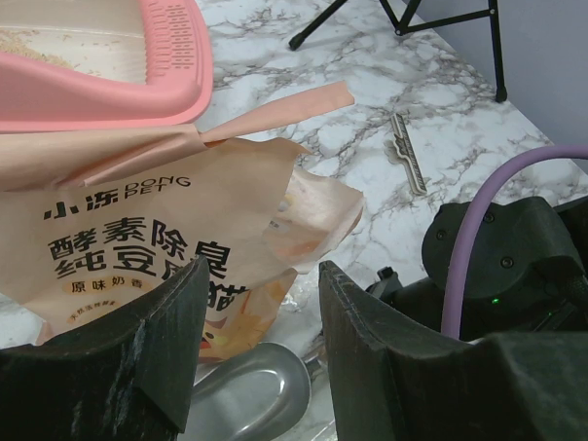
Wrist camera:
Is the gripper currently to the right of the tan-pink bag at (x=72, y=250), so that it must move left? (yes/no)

Yes

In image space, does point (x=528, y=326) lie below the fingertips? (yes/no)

Yes.

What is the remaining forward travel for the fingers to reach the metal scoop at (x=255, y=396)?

About 2.3 centimetres, forward only.

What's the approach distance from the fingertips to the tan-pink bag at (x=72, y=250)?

Around 3.9 centimetres forward.

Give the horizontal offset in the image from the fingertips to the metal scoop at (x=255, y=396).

Just about 1.6 centimetres left.

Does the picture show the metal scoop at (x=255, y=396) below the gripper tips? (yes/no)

Yes.

